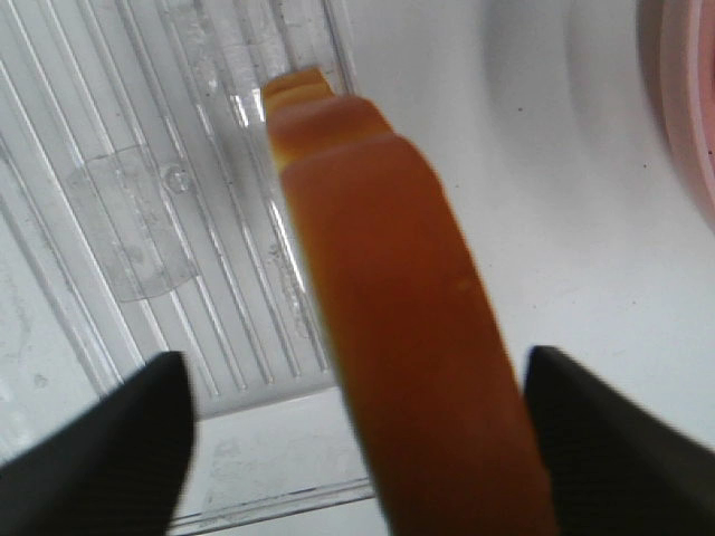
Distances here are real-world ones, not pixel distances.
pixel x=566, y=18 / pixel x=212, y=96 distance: 11.4 centimetres
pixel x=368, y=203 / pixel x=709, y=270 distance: 18.2 centimetres
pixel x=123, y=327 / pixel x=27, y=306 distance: 3.4 centimetres
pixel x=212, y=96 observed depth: 17.9 centimetres
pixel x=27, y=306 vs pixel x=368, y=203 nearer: pixel x=368, y=203
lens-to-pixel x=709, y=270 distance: 20.1 centimetres
